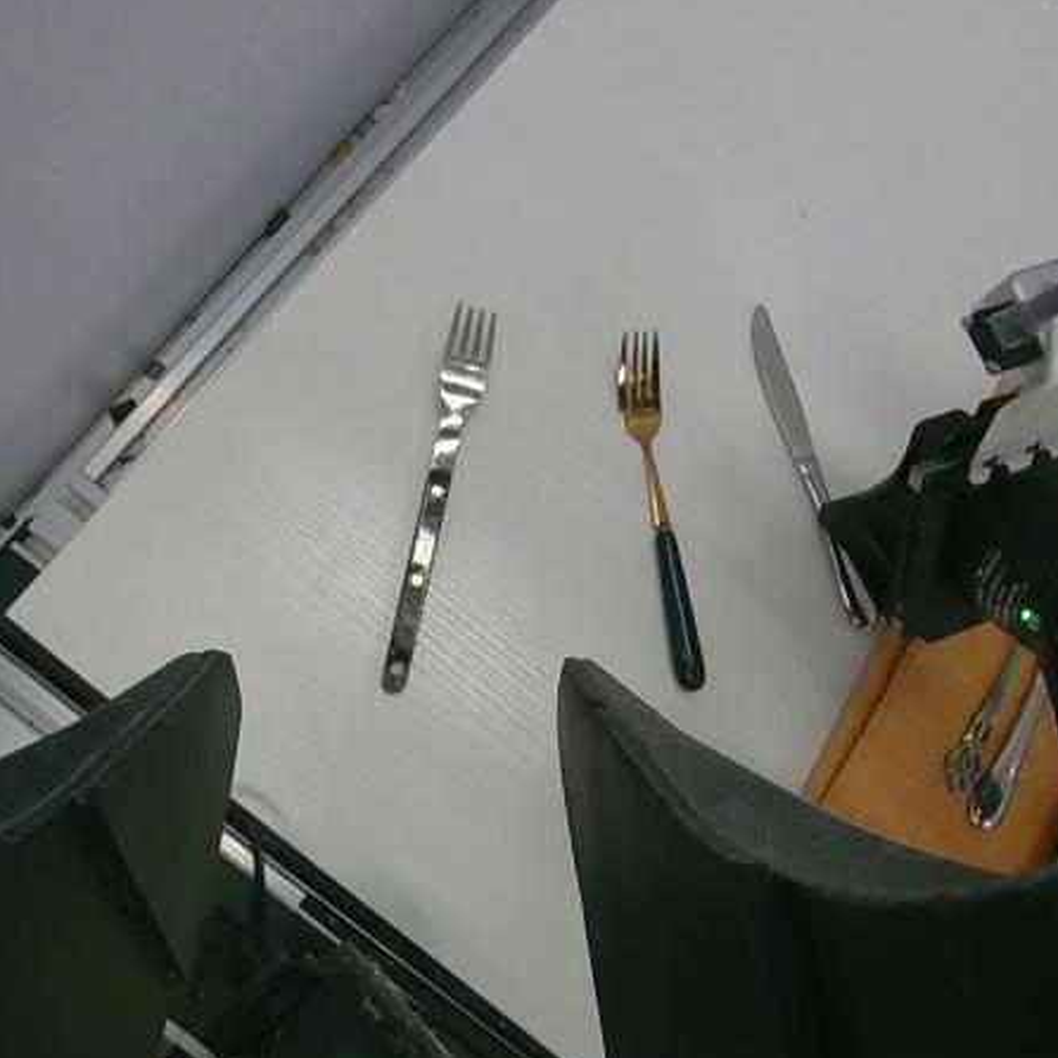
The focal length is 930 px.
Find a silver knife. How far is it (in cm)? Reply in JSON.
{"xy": [774, 371], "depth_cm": 51.6}
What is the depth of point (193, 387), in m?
0.508
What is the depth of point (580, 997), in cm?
44.5
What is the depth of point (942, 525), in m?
0.358
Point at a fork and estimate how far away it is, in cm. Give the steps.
Pixel: (473, 333)
Edge pixels: (393, 692), (477, 310)
Apparent size = √((477 - 393)² + (692 - 310)²) = 391 px
True size ≈ 21.1 cm
Distance from the camera = focal length · true size / apparent size = 930 · 21.1 / 391 = 50.2 cm
